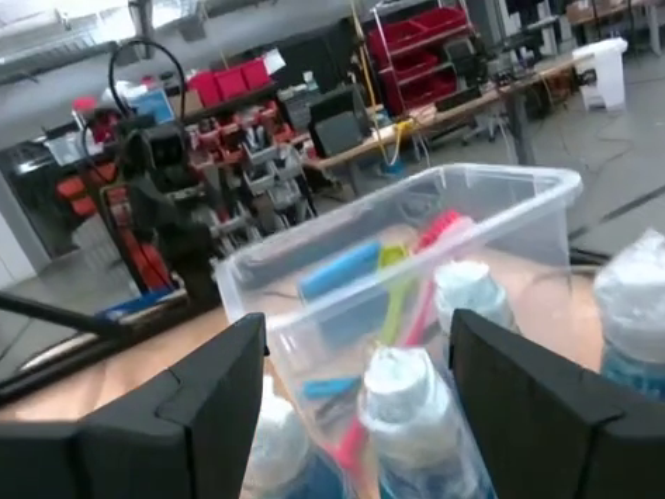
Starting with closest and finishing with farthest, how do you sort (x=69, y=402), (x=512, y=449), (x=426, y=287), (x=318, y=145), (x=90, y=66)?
(x=512, y=449) < (x=426, y=287) < (x=69, y=402) < (x=318, y=145) < (x=90, y=66)

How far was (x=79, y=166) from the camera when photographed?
251.9cm

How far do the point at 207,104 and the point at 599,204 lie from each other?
2.238 meters

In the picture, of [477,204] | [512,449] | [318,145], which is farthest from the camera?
[318,145]

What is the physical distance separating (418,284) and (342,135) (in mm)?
2286

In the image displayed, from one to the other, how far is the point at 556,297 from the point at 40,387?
71.5cm

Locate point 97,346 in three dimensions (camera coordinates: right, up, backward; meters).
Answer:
(-0.372, -0.154, -0.698)

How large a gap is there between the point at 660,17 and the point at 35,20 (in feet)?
21.762

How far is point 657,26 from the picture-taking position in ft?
17.564

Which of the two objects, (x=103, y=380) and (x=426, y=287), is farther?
(x=103, y=380)

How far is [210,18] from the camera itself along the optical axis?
4.638m

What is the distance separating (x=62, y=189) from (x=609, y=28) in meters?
5.661

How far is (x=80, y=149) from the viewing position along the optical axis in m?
2.574

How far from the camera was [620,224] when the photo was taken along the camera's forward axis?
7.779 ft

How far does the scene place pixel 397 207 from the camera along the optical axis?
462mm

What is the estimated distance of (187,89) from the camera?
222.1 centimetres

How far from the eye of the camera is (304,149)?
8.440 feet

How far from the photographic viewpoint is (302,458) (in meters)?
0.157

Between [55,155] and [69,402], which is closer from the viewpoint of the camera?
[69,402]

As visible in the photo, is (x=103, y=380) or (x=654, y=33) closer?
(x=103, y=380)

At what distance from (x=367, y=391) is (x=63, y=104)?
18.903ft

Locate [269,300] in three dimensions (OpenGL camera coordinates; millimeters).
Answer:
(-62, -49, -439)

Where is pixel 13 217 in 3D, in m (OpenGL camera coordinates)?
(-3.661, 0.371, -4.993)
